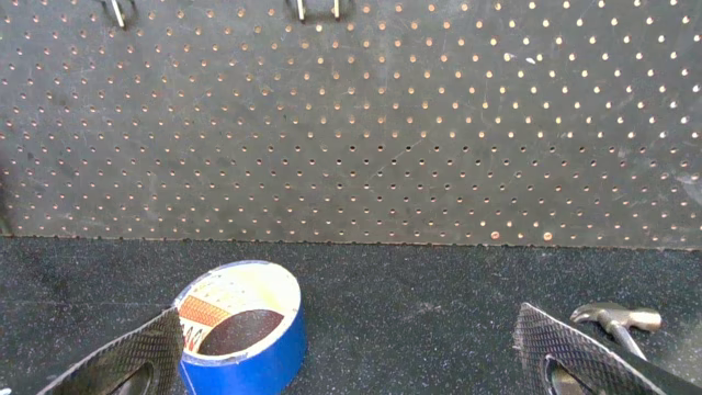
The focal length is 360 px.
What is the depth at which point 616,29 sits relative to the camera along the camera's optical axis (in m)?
0.269

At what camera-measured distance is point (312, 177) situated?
0.346m

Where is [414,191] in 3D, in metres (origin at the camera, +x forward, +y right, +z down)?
(0.343, 0.062, -0.009)

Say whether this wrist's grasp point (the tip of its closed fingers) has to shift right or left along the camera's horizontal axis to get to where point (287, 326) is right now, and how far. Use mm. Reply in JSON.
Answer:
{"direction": "left", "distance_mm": 40}

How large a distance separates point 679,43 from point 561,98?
0.086 m

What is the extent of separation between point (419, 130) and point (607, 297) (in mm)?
211

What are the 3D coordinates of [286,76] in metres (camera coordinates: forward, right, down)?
(0.306, -0.053, -0.106)

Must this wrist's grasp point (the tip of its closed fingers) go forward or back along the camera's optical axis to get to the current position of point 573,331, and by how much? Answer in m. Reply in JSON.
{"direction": "back", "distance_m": 0.022}

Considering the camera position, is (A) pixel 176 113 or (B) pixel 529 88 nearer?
(B) pixel 529 88

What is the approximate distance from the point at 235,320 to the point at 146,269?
0.125 meters

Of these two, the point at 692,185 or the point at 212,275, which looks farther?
the point at 692,185

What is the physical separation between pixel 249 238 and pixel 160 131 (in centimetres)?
13.6

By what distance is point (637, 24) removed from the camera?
267 mm

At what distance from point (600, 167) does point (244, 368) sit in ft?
1.086

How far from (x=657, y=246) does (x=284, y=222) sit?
1.206 feet

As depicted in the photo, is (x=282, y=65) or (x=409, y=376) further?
(x=282, y=65)

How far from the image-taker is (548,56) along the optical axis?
0.922 feet

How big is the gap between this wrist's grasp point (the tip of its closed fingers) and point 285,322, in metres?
0.151

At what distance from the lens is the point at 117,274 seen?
34.7 centimetres

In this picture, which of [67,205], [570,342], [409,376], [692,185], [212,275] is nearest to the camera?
[570,342]

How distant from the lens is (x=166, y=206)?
37.5 centimetres

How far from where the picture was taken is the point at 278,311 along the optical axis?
0.295m

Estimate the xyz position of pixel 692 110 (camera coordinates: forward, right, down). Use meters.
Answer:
(0.291, 0.279, -0.074)

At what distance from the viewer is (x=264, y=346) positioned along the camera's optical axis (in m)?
0.220

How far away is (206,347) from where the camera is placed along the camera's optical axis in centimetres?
27.1

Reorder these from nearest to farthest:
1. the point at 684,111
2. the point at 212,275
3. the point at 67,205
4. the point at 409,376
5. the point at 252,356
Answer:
1. the point at 252,356
2. the point at 409,376
3. the point at 212,275
4. the point at 684,111
5. the point at 67,205

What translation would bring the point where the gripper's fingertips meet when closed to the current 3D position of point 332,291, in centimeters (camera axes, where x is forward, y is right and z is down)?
(21.8, -1.4, 4.9)
